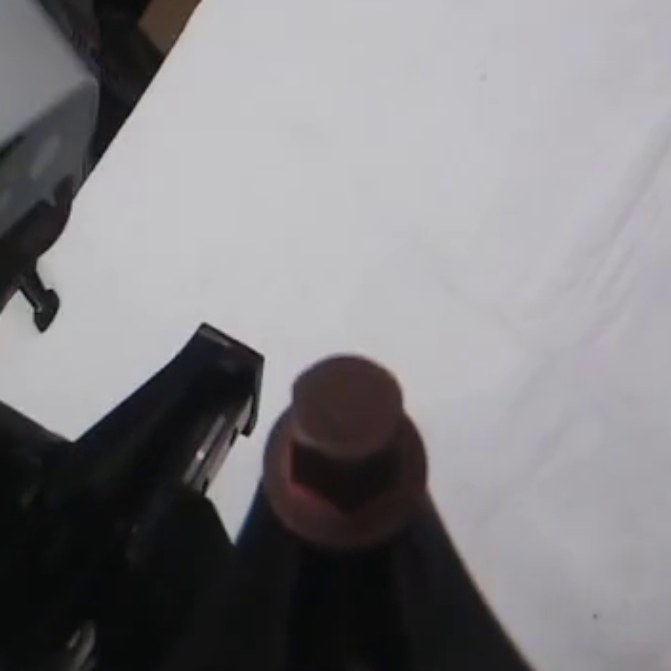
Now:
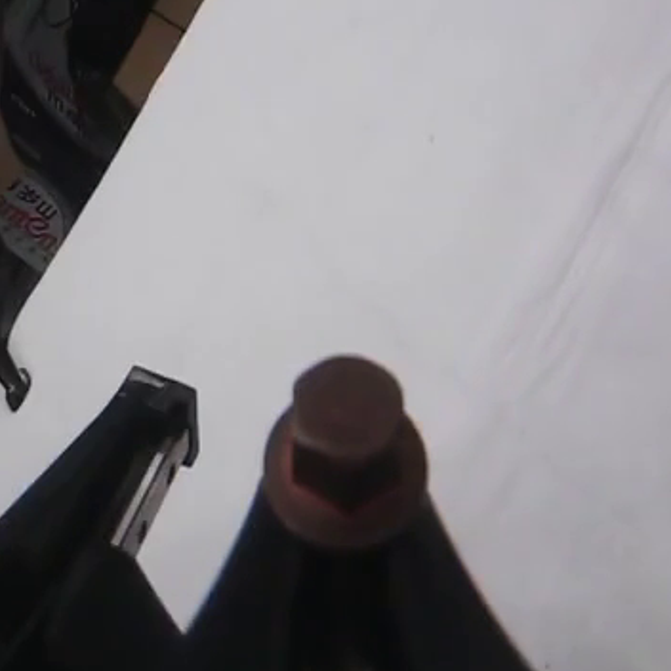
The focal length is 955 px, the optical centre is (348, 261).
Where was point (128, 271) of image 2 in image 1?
[161, 201]
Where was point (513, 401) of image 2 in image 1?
[567, 349]
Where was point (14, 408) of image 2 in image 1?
[41, 328]
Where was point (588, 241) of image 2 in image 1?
[655, 188]
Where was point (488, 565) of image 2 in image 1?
[533, 514]
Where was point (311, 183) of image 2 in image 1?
[359, 119]
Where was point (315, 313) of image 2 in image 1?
[357, 252]
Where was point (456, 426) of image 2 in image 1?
[504, 372]
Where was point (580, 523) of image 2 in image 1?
[633, 477]
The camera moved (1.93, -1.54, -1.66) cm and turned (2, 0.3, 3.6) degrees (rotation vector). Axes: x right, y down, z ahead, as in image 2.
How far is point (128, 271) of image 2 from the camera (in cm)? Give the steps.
Same point in image 1: (161, 201)
Lens distortion: small
With the camera's turn undone = (161, 201) rotated by (-2, -0.3, -3.6) degrees = (154, 246)
Parallax in x = 154 - 128 = 26 px
Pixels from centre = 154 - 348 = -194 px
Depth = (focal length · move right - pixels from centre · move ahead) / parallax = (955 · 1.93 - (-194) · (-1.66)) / 26 = (1843.15 - 322.04) / 26 = 1521.11 / 26 = 58.5 cm
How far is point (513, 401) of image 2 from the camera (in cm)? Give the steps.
Same point in image 1: (567, 349)
Lens distortion: small
With the camera's turn undone = (567, 349) rotated by (-2, -0.3, -3.6) degrees = (569, 369)
Parallax in x = 569 - 513 = 56 px
Pixels from centre = 569 - 348 = 221 px
Depth = (focal length · move right - pixels from centre · move ahead) / parallax = (955 · 1.93 - 221 · (-1.66)) / 56 = (1843.15 - (-366.86)) / 56 = 2210.01 / 56 = 39.5 cm
